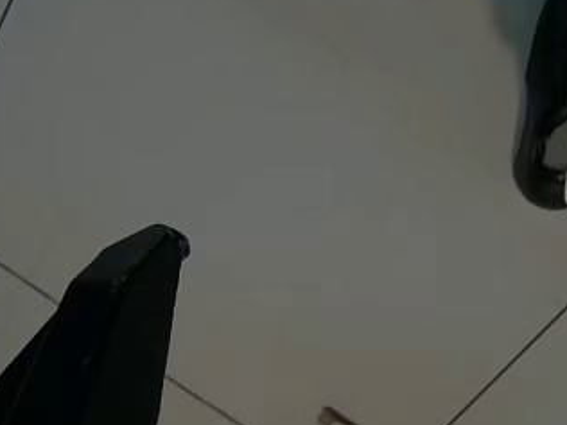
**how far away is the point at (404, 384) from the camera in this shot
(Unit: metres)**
0.744 metres

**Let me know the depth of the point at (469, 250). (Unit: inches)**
26.2 inches

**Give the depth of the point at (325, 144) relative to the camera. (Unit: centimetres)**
64.6 centimetres

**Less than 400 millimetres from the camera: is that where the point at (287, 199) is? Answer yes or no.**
no

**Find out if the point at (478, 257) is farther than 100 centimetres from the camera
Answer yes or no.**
no

